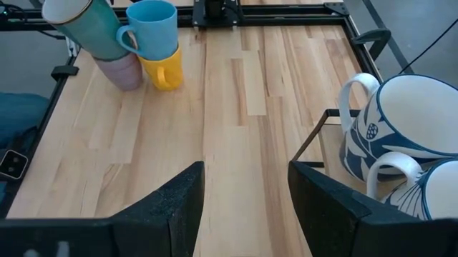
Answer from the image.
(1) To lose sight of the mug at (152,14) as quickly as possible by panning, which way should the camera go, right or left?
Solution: right
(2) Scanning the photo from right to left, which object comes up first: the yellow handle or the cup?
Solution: the yellow handle
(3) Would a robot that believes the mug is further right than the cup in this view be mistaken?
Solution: no
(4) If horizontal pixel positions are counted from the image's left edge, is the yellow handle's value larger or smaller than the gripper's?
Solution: smaller
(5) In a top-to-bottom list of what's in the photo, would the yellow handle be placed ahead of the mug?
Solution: no
